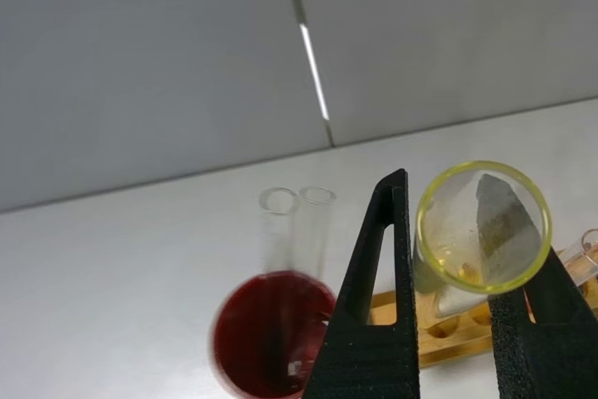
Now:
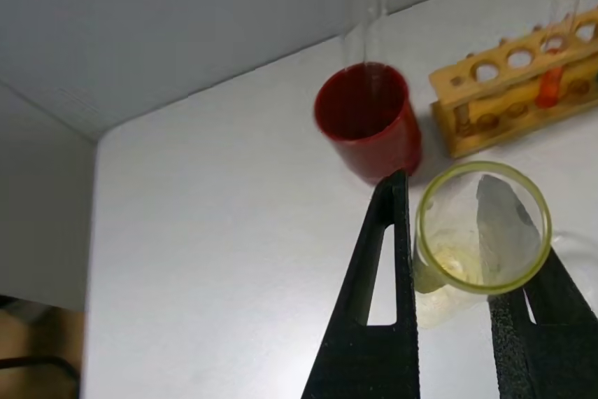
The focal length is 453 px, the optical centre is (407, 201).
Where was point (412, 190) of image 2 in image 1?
out of view
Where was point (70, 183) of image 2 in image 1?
out of view
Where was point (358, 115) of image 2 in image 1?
[276, 309]
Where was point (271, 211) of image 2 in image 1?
out of view
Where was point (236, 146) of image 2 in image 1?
[113, 287]
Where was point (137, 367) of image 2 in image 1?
out of view
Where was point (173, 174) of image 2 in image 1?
[14, 312]
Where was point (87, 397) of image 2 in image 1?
out of view
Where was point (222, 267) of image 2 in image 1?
out of view
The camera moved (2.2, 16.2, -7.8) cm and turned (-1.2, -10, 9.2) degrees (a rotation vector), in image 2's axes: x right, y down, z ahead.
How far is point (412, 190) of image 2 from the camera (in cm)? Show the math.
In image 1: out of view, so can't triangulate
Depth: about 42.8 cm
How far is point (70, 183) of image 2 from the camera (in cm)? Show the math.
In image 1: out of view, so can't triangulate
Depth: about 63.4 cm
